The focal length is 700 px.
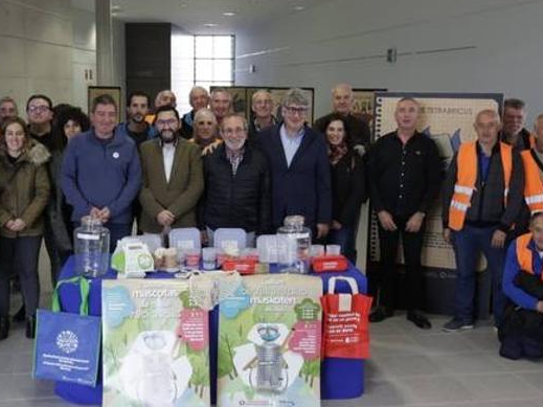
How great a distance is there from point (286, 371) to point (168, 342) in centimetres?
59

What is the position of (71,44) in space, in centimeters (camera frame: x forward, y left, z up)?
(1347, 389, 309)

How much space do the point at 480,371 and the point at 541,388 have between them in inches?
13.5

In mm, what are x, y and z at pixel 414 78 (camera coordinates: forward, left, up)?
(12657, -2531, 2207)

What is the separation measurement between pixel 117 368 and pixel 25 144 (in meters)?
1.79

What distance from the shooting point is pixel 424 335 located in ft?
15.7

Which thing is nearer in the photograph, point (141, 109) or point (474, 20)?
point (141, 109)

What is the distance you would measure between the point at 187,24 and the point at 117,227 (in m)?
21.1

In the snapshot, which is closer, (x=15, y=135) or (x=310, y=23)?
(x=15, y=135)

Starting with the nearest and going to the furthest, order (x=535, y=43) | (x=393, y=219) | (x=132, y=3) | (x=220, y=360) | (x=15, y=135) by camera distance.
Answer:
(x=220, y=360), (x=15, y=135), (x=393, y=219), (x=535, y=43), (x=132, y=3)

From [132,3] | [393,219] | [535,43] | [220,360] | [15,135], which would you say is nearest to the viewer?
[220,360]

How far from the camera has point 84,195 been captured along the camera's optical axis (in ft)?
14.1

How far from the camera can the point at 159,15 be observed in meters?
21.3

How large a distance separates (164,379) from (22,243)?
173 cm

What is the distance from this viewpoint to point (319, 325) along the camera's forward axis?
3367 mm

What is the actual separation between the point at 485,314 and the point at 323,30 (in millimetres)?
14032

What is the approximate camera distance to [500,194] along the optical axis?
4659 millimetres

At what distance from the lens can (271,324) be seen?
3314 millimetres

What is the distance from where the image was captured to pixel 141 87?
77.4 feet

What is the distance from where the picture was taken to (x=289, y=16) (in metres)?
21.3

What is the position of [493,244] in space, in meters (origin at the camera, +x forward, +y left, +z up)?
(4.72, -1.46, -0.27)

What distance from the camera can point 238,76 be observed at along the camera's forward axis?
28925 millimetres
